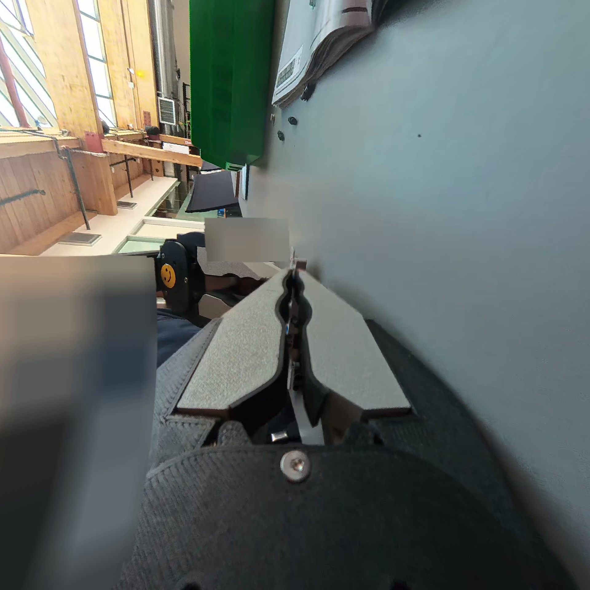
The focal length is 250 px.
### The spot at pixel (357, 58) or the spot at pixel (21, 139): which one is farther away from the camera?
the spot at pixel (21, 139)

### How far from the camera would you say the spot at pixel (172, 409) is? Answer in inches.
2.5 in

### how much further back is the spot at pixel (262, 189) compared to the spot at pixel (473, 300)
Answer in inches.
12.9 in

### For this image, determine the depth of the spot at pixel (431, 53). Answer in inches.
3.2 in

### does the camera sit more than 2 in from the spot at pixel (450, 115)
yes

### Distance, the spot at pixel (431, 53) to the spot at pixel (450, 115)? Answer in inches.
1.1 in

